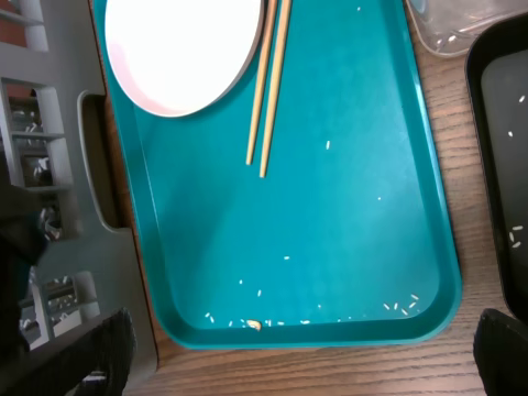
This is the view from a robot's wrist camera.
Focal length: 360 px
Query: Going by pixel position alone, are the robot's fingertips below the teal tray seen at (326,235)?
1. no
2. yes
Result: 2
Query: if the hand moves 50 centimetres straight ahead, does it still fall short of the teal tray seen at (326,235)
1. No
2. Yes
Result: 1
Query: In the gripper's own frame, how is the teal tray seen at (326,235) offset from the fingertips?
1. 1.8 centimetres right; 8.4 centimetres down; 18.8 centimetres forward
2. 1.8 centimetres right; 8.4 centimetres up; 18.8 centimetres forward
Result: 1
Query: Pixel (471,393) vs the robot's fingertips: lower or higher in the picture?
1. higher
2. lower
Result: 2
